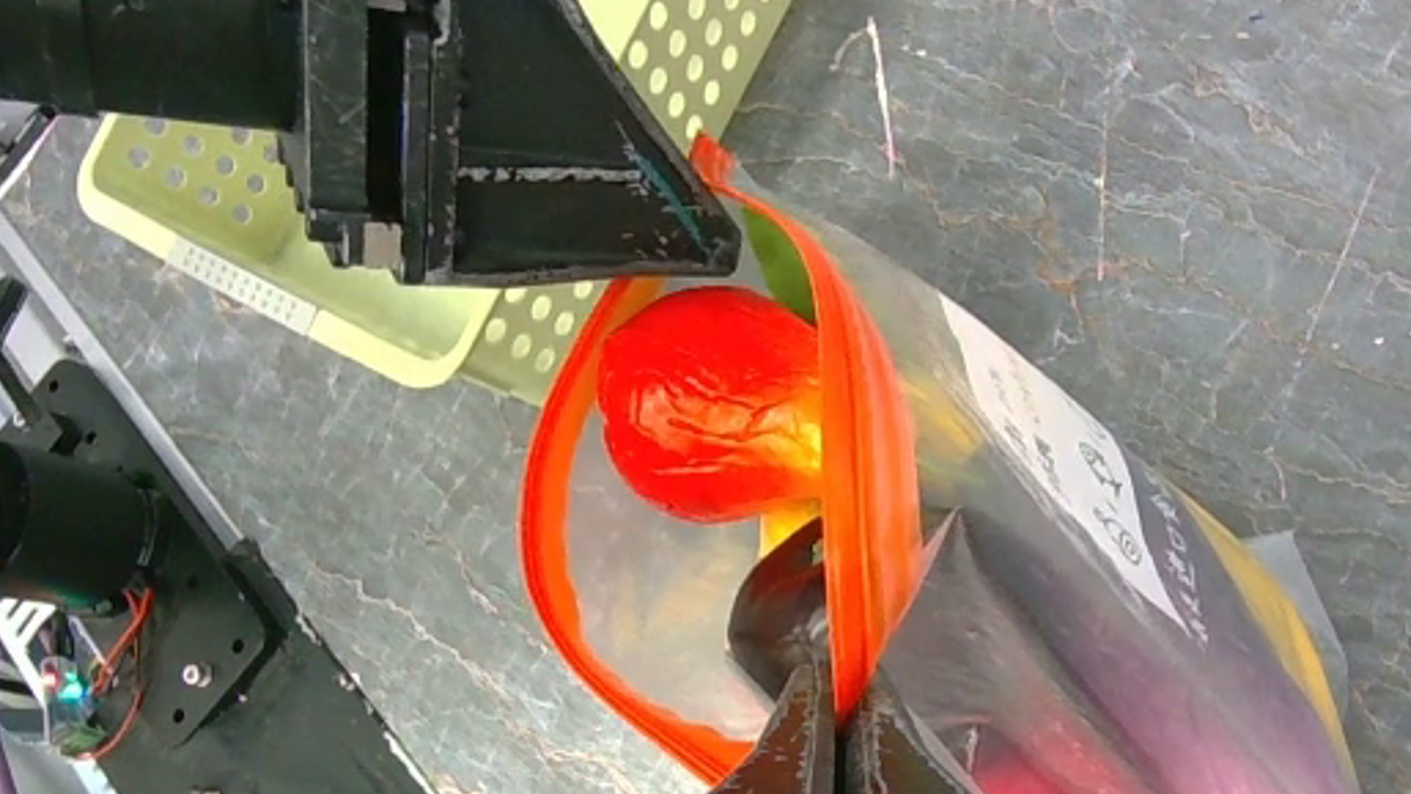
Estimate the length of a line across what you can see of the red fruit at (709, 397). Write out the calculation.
True size ≈ 5.4 cm
Opposite edges: (709, 287), (709, 520)
Size in pixels = 520 − 287 = 233 px
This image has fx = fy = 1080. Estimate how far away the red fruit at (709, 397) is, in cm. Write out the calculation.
Depth = focal length × true size / size in pixels = 1080 × 5.4 / 233 = 25.0 cm
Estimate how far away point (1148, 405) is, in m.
0.354
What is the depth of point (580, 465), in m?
0.247
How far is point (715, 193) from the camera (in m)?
0.256
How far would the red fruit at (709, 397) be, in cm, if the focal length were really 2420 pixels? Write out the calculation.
Depth = focal length × true size / size in pixels = 2420 × 5.4 / 233 = 56.1 cm
